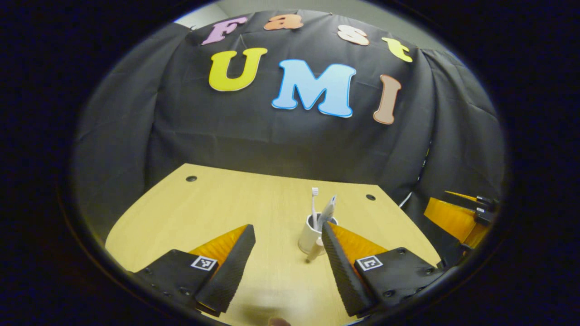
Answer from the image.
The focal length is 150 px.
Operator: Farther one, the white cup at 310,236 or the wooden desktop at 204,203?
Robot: the wooden desktop
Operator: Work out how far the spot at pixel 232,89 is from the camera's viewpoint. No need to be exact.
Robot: roughly 61 cm
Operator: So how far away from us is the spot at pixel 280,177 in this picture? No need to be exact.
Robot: roughly 79 cm
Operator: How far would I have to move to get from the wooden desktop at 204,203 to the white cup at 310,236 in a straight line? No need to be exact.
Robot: roughly 39 cm
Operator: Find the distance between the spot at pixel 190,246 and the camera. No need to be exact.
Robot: roughly 27 cm
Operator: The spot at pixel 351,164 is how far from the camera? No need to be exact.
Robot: roughly 76 cm
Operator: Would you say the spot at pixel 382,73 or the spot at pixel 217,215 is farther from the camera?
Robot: the spot at pixel 382,73
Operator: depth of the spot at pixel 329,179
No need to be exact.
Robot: roughly 82 cm
